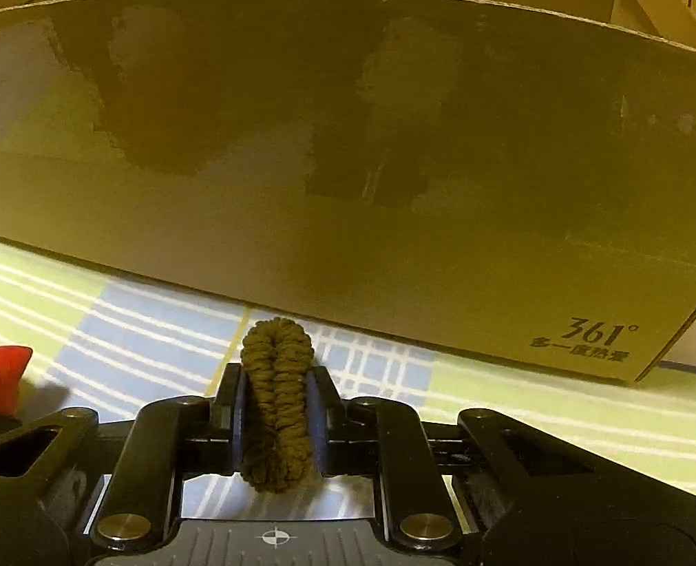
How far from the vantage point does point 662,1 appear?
160mm

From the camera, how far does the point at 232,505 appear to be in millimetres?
155

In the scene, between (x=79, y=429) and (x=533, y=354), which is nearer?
(x=79, y=429)

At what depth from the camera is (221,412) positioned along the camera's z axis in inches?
3.85

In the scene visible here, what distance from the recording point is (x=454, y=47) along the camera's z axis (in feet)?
0.308

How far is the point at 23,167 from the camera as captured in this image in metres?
0.165

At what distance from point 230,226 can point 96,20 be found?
0.252ft

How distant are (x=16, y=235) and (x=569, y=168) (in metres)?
0.239

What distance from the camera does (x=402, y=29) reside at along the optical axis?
0.094 meters

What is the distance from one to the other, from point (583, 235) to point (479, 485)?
76 millimetres

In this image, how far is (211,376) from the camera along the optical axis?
185mm

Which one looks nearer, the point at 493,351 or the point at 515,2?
the point at 493,351

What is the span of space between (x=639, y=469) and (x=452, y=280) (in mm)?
103

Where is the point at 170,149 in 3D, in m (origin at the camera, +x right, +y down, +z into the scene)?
(-0.050, -0.038, 0.138)

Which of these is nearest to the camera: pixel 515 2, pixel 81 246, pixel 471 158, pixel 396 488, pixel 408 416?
pixel 396 488

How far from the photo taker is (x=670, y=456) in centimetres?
15.9

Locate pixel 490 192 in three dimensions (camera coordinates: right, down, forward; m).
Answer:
(0.035, -0.022, 0.122)

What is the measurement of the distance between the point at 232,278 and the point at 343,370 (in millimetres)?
53

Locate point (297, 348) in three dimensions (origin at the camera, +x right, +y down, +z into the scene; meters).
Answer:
(-0.014, 0.018, 0.143)

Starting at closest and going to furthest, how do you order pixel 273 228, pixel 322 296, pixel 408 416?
pixel 408 416 → pixel 273 228 → pixel 322 296

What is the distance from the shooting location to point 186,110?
0.408ft

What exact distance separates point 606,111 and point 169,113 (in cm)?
10.8

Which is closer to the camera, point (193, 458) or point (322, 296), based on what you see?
point (193, 458)
